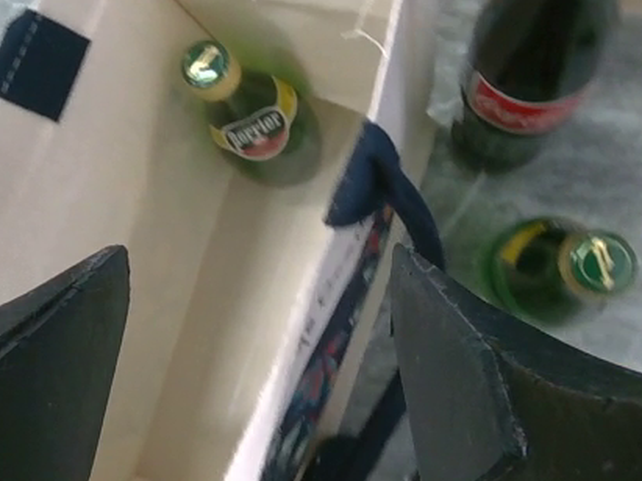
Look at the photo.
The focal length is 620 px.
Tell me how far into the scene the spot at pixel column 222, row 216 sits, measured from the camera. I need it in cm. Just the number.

47

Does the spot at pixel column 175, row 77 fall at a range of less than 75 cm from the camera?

Yes.

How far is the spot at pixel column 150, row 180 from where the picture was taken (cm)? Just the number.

33

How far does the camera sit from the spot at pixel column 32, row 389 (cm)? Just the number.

9

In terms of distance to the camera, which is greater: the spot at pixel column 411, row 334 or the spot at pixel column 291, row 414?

spot at pixel column 291, row 414

